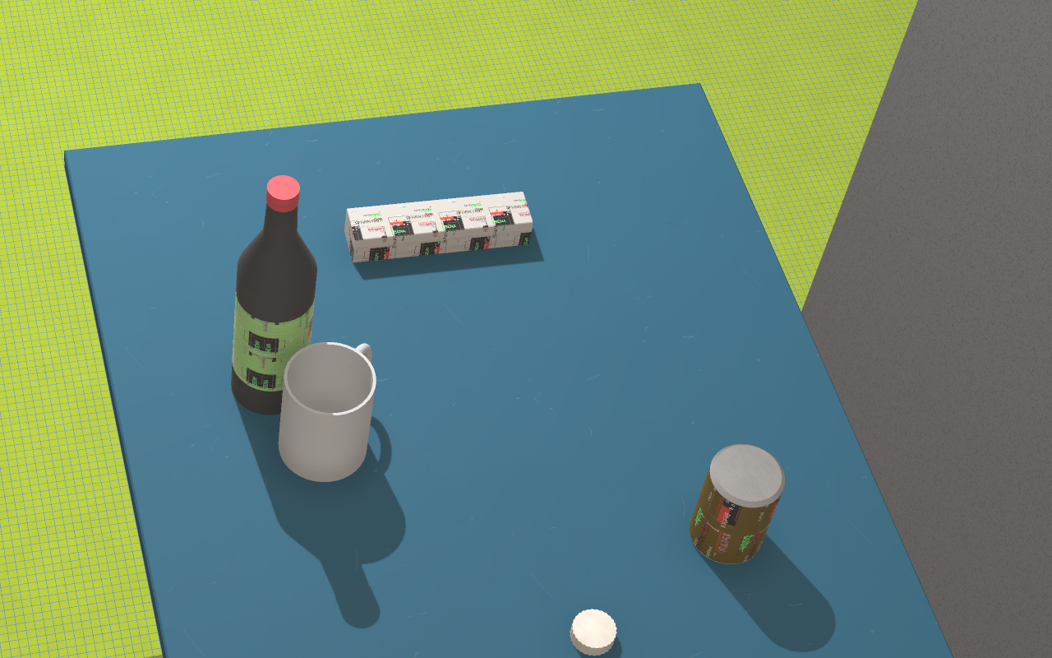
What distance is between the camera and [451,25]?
136.44 inches

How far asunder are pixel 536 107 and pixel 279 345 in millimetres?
552

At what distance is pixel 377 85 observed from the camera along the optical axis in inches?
132.32

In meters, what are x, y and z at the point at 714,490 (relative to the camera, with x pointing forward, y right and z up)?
(2.096, 0.181, -0.155)

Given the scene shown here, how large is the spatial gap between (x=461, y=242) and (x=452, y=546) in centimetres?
37.9

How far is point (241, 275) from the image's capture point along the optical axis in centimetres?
206.8

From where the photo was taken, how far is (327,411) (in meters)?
2.21

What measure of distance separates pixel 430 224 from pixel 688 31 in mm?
1298

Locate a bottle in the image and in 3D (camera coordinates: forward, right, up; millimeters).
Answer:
(272,302), at (2064, -240, 25)

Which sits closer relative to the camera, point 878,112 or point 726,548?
point 726,548

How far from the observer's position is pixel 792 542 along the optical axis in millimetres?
2196

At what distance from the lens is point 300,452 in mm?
2134

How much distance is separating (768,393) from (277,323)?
547 mm

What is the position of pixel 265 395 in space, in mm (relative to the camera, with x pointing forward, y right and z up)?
(2179, -259, -66)

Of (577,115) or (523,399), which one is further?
(577,115)

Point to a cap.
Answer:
[592, 632]

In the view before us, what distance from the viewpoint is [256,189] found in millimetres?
2389

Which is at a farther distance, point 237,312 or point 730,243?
point 730,243

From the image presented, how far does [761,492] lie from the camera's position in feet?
6.87
